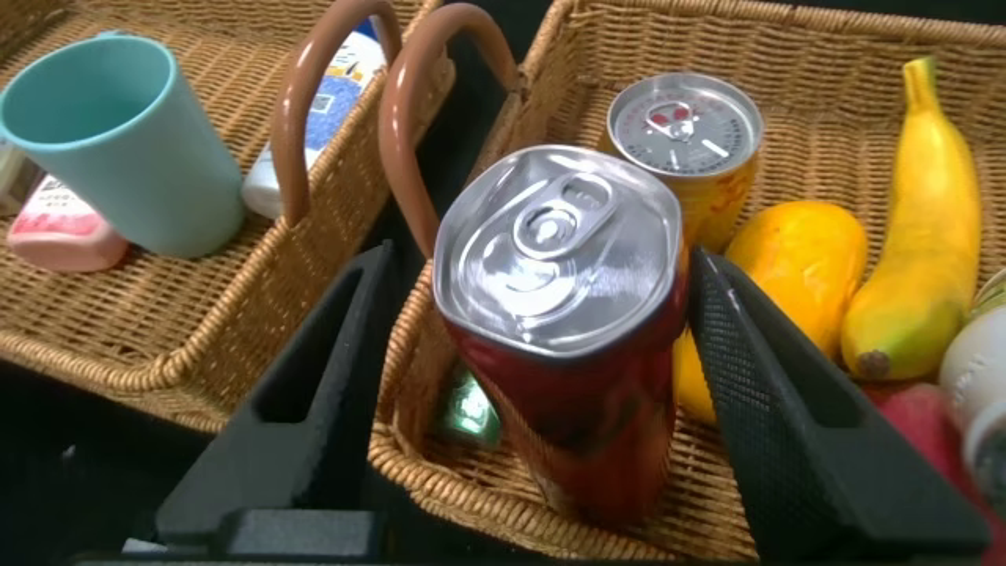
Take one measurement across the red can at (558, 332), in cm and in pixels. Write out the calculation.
Physical size ~ 4.7 cm
Edge pixels: (446, 324), (674, 341)
Size in the image = sqrt((674 - 446)**2 + (341 - 324)**2) = 229 px
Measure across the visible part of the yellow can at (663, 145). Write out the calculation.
Physical size ~ 6.1 cm
Edge pixels: (607, 124), (753, 180)
Size in the image = sqrt((753 - 607)**2 + (180 - 124)**2) = 156 px
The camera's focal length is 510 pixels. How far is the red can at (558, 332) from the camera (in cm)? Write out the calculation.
Depth = focal length * physical size / size in the image = 510 * 4.7 / 229 = 10.5 cm
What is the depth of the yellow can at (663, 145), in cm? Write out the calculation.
Depth = focal length * physical size / size in the image = 510 * 6.1 / 156 = 19.9 cm
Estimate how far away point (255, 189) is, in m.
0.292
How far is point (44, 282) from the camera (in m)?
0.299
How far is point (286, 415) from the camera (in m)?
0.081
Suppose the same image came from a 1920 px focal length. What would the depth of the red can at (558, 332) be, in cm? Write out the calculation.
Depth = focal length * physical size / size in the image = 1920 * 4.7 / 229 = 39.4 cm
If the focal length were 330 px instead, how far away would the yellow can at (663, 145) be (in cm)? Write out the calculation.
Depth = focal length * physical size / size in the image = 330 * 6.1 / 156 = 12.9 cm
